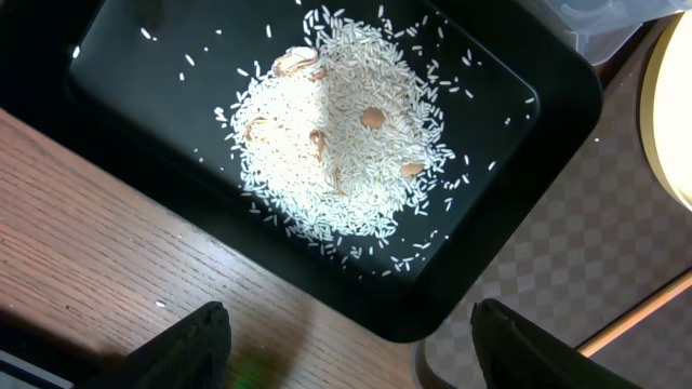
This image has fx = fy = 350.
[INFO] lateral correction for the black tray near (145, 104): left
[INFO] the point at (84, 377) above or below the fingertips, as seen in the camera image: below
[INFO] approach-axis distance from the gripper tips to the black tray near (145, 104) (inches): 5
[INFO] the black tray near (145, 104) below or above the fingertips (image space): above
